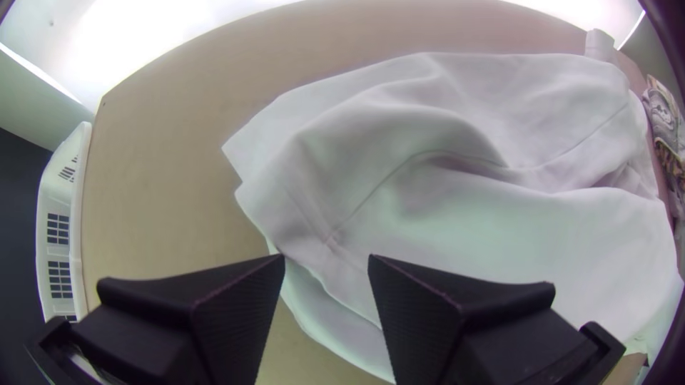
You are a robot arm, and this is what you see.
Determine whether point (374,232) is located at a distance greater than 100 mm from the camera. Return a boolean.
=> True
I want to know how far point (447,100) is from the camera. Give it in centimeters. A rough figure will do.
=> About 16 cm.
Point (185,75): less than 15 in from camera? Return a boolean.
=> True
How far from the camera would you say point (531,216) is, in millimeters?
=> About 132 mm.
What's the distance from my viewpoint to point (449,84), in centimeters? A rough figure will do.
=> About 16 cm.
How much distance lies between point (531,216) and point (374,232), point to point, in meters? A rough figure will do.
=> About 0.12 m.
